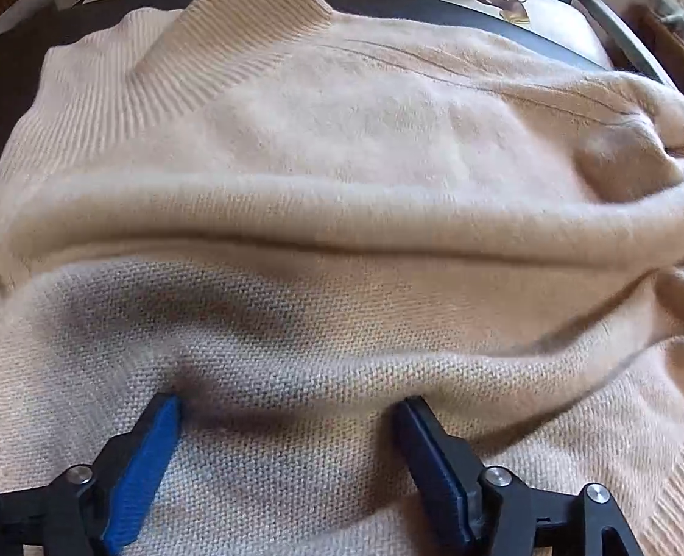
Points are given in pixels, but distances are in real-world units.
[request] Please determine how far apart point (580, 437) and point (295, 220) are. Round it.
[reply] Approximately 12 cm.
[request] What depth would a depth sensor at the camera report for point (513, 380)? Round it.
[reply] I'd say 10 cm.
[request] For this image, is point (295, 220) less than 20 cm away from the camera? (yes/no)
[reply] Yes.
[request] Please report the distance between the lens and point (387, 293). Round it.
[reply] About 12 cm from the camera.
